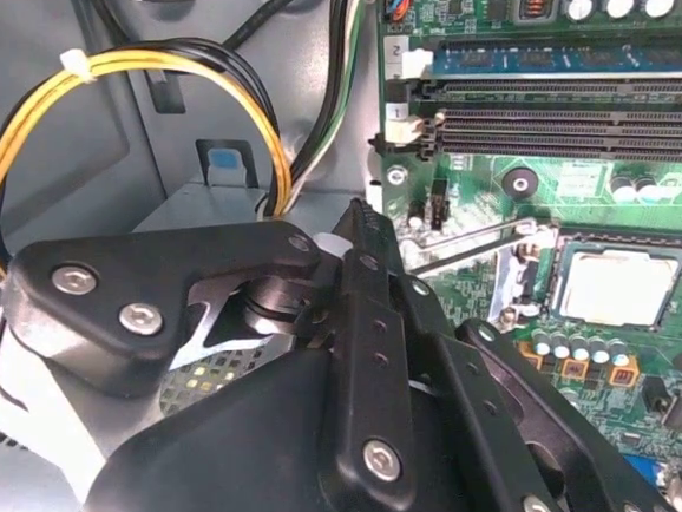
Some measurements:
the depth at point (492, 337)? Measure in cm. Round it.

The distance between the lens and point (492, 337) is 12 cm.

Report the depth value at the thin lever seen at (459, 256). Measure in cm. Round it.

Looking through the camera, the thin lever seen at (459, 256) is about 18 cm away.

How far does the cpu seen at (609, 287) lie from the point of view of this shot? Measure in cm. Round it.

From the viewpoint of this photo, the cpu seen at (609, 287) is 17 cm away.

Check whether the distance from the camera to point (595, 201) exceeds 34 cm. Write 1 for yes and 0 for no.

0

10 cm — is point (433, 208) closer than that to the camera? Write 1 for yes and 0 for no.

0

